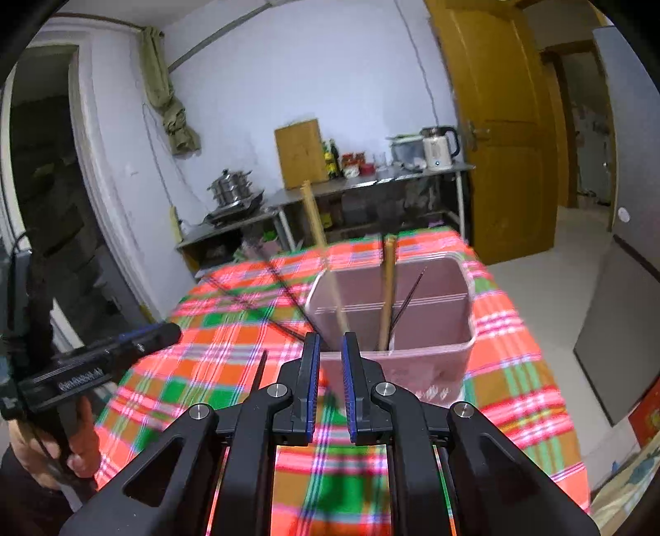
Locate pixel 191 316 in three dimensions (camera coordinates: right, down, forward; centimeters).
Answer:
(-31.9, 9.3, 53.3)

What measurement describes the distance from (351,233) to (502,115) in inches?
51.19

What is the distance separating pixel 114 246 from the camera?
3.499 feet

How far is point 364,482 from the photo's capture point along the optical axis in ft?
0.605

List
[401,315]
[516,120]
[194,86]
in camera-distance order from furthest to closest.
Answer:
[194,86], [516,120], [401,315]

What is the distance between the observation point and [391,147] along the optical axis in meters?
1.463

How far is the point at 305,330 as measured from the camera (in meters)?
0.407

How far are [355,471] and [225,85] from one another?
2.026 meters

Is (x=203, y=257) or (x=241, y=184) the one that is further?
(x=203, y=257)

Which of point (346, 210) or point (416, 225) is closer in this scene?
point (416, 225)

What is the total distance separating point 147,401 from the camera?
0.328 m

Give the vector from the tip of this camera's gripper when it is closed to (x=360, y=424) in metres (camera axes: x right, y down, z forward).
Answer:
(0.009, 0.008, -0.061)

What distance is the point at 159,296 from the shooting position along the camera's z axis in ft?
4.199

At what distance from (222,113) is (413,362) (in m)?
1.901

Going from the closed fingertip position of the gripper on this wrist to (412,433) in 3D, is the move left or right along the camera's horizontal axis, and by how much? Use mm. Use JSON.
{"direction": "right", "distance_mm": 23}

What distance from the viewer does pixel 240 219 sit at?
136.1cm

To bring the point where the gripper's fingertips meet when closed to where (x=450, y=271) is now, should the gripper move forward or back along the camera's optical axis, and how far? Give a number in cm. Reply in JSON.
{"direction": "forward", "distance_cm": 10.4}

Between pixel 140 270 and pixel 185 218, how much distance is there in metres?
0.524

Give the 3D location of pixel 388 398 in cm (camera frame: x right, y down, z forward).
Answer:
(2.0, 4.0, 7.5)

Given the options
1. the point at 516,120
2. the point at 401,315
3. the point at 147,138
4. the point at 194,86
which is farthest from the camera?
the point at 194,86

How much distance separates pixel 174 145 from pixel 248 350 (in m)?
1.731

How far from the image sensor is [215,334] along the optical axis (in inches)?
17.82

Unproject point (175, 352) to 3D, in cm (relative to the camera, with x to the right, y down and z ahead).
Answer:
(-30.8, 15.4, 43.2)

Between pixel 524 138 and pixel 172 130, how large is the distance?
2.342 metres

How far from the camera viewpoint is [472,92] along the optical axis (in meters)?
0.968

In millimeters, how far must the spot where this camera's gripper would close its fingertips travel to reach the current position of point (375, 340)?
126

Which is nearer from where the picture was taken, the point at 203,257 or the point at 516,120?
the point at 516,120
